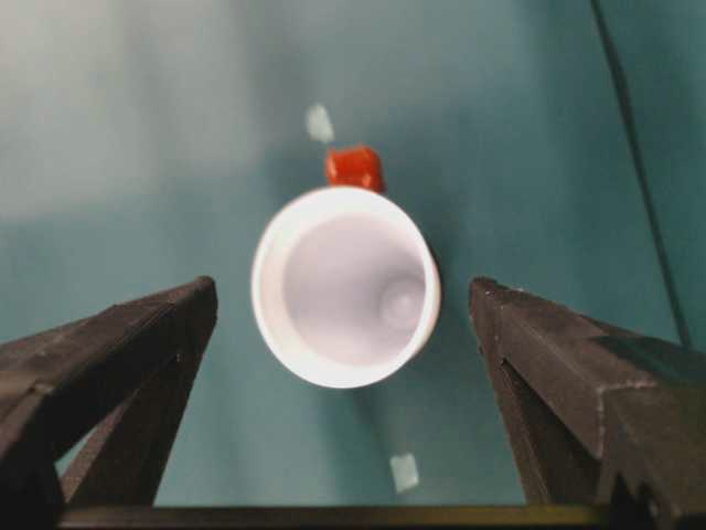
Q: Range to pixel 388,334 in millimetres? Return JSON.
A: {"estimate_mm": 334}
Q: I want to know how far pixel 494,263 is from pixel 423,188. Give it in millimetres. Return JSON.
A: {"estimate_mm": 54}
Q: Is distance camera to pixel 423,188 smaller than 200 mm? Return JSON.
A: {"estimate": false}
